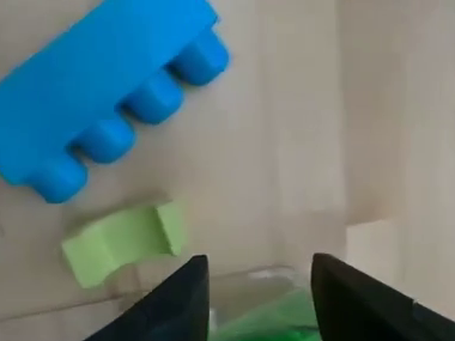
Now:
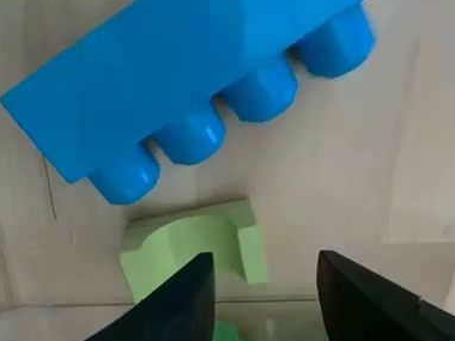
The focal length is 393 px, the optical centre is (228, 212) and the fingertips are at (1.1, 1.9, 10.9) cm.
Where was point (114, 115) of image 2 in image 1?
[44, 123]
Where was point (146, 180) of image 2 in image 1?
[77, 178]
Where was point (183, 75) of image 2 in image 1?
[93, 89]
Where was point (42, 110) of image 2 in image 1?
out of view
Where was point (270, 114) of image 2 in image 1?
[164, 115]
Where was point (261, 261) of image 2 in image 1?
[185, 239]
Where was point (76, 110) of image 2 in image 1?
[14, 122]
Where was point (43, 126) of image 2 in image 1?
out of view
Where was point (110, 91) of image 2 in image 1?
[39, 105]
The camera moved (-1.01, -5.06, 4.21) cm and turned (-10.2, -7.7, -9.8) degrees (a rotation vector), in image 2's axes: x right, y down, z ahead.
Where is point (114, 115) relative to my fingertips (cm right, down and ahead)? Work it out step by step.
Same point in image 1: (44, 123)
Lens distortion: small
With the camera's turn undone = (44, 123) rotated by (10.2, 7.7, 9.8) degrees = (119, 26)
Parallax in y = 26 - 115 = -89 px
Pixels from centre = 26 - 212 = -186 px
Depth = (focal length * move down - pixels from centre * move ahead) / parallax = (393 * (-5.06) - (-186) * 4.21) / (-89) = (-1988.58 - (-783.06)) / (-89) = -1205.52 / (-89) = 13.5 cm
Right of the camera = (x - centre x) * depth / focal length = (114 - 228) * 13.5 / 393 = -3.9 cm
Down from the camera = (y - centre y) * depth / focal length = (115 - 212) * 13.5 / 393 = -3.3 cm
From the fingertips = (right, down, depth) - fingertips = (-3.9, -3.3, 13.5) - (1.1, 1.9, 10.9) = (-5.0, -5.2, 2.6) cm
Between the fingers? no
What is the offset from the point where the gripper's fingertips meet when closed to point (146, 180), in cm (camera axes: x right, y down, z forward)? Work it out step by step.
Same point in image 1: (77, 178)
Lens distortion: small
With the camera's turn undone = (77, 178) rotated by (10.2, 7.7, 9.8) degrees = (144, 88)
Parallax in y = 88 - 180 = -92 px
Pixels from centre = 88 - 212 = -124 px
Depth = (focal length * move down - pixels from centre * move ahead) / parallax = (393 * (-5.06) - (-124) * 4.21) / (-92) = (-1988.58 - (-522.04)) / (-92) = -1466.54 / (-92) = 15.9 cm
Right of the camera = (x - centre x) * depth / focal length = (146 - 228) * 15.9 / 393 = -3.3 cm
Down from the camera = (y - centre y) * depth / focal length = (180 - 212) * 15.9 / 393 = -1.3 cm
From the fingertips = (right, down, depth) - fingertips = (-3.3, -1.3, 15.9) - (1.1, 1.9, 10.9) = (-4.4, -3.2, 5.0) cm
Between the fingers? no
